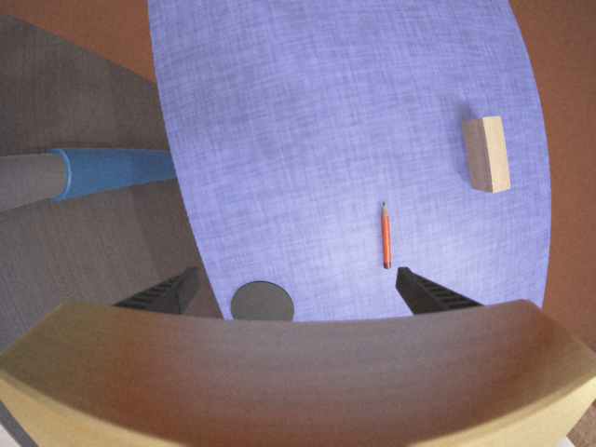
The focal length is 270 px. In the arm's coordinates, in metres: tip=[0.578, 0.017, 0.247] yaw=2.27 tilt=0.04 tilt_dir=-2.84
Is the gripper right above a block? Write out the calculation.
Block: pixel (486, 154)
Going straight down, the gripper lands at: (294, 208)
Error right in the picture ≈ 0.260 m
Error up in the picture ≈ 0.086 m
Picture right, in the arm's axes = (cos(yaw), sin(yaw)) = (cos(2.27), sin(2.27)) = (-0.644, 0.765)
Picture up, in the arm's axes = (-sin(yaw), cos(yaw)) = (-0.765, -0.644)
Move = error right × picture right + error up × picture up = 0.260 × (-0.644, 0.765) + 0.086 × (-0.765, -0.644) = (-0.233, 0.144) m
New position = tip + move = (0.578, 0.017) + (-0.233, 0.144) = (0.345, 0.161) m
Distance to move = √((-0.233)² + 0.144²) = 0.274 m
Lined up (within 0.02 m)? 0.274 ≥ 0.02, so no
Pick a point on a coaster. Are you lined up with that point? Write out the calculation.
Coaster: pixel (262, 303)
Going straight down, the gripper lands at: (294, 208)
Error right in the picture ≈ -0.048 m
Error up in the picture ≈ -0.141 m
Picture right, in the arm's axes = (cos(yaw), sin(yaw)) = (cos(2.27), sin(2.27)) = (-0.644, 0.765)
Picture up, in the arm's axes = (-sin(yaw), cos(yaw)) = (-0.765, -0.644)
Move = error right × picture right + error up × picture up = -0.048 × (-0.644, 0.765) + (-0.141) × (-0.765, -0.644) = (0.139, 0.054) m
New position = tip + move = (0.578, 0.017) + (0.139, 0.054) = (0.717, 0.071) m
Distance to move = √(0.139² + 0.054²) = 0.149 m
Lined up (within 0.02 m)? 0.149 ≥ 0.02, so no
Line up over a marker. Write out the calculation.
Marker: pixel (386, 237)
Going straight down, the gripper lands at: (294, 208)
Error right in the picture ≈ 0.126 m
Error up in the picture ≈ -0.039 m
Picture right, in the arm's axes = (cos(yaw), sin(yaw)) = (cos(2.27), sin(2.27)) = (-0.644, 0.765)
Picture up, in the arm's axes = (-sin(yaw), cos(yaw)) = (-0.765, -0.644)
Move = error right × picture right + error up × picture up = 0.126 × (-0.644, 0.765) + (-0.039) × (-0.765, -0.644) = (-0.051, 0.122) m
New position = tip + move = (0.578, 0.017) + (-0.051, 0.122) = (0.527, 0.139) m
Distance to move = √((-0.051)² + 0.122²) = 0.132 m
Lined up before the move (within 0.02 m)? 0.132 ≥ 0.02, so no
